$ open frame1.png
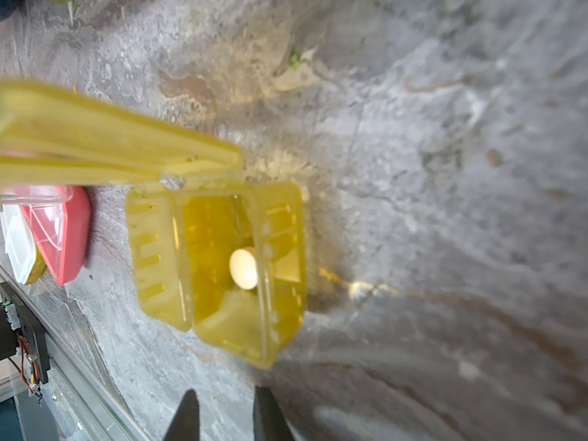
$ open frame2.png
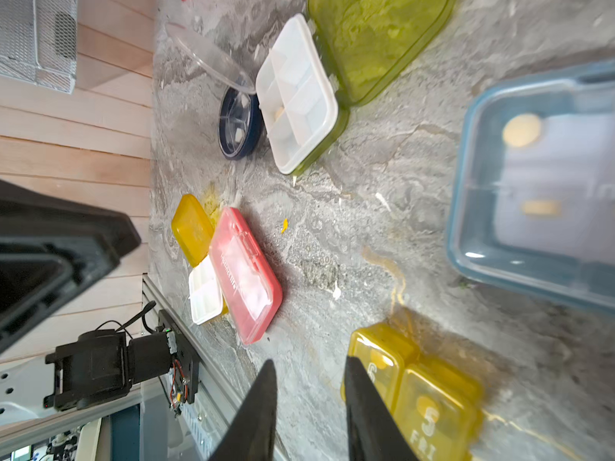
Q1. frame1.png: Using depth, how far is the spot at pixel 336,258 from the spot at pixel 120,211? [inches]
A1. A string stretched from the spot at pixel 336,258 to the spot at pixel 120,211 would measure 4.5 in.

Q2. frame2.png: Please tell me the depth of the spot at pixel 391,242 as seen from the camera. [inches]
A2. The camera sees the spot at pixel 391,242 at a depth of 5.8 in.

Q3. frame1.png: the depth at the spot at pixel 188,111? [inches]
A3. Seen from the camera, the spot at pixel 188,111 lies at a depth of 4.0 in.

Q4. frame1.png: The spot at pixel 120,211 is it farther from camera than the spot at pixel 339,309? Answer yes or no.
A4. Yes.

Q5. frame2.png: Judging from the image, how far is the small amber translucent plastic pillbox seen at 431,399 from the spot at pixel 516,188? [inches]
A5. The 3D distance between the small amber translucent plastic pillbox seen at 431,399 and the spot at pixel 516,188 comes to 3.3 in.

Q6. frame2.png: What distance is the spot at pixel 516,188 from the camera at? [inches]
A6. The picture puts the spot at pixel 516,188 at a depth of 3.5 in.

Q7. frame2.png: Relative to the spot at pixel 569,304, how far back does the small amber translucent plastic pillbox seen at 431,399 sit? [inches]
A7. Relative to the camera, the small amber translucent plastic pillbox seen at 431,399 is deeper than the spot at pixel 569,304 by 1.0 in.

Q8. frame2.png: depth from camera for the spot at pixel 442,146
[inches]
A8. Along the camera's viewing axis, the spot at pixel 442,146 is 4.9 in out.

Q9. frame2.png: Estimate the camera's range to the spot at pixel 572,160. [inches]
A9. The camera is separated from the spot at pixel 572,160 by 3.0 in.

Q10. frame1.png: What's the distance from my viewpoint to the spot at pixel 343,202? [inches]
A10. Along the camera's viewing axis, the spot at pixel 343,202 is 3.0 in out.

